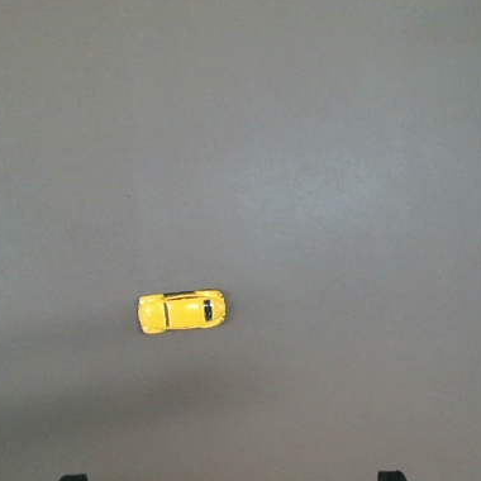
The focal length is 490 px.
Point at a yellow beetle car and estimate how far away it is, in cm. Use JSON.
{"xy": [198, 309], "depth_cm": 57.2}
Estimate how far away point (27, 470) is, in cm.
62.3
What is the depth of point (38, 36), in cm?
56.7
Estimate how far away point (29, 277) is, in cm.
59.8
